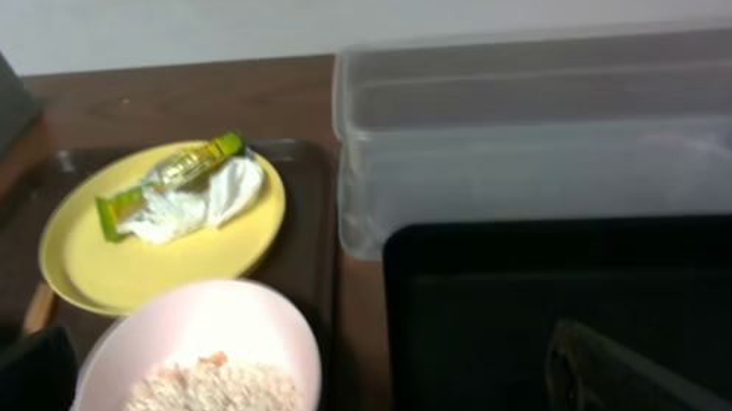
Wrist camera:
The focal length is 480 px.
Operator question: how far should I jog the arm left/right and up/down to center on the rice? Left: 4.7 centimetres, then down: 14.0 centimetres
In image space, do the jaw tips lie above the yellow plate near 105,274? No
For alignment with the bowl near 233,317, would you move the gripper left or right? Left
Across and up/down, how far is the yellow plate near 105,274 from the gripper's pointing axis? Left: 14.5 centimetres, then down: 13.0 centimetres
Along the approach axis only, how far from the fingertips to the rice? 11.0 centimetres
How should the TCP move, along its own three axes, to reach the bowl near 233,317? Left: 4.1 centimetres, then down: 11.4 centimetres, then forward: 15.2 centimetres
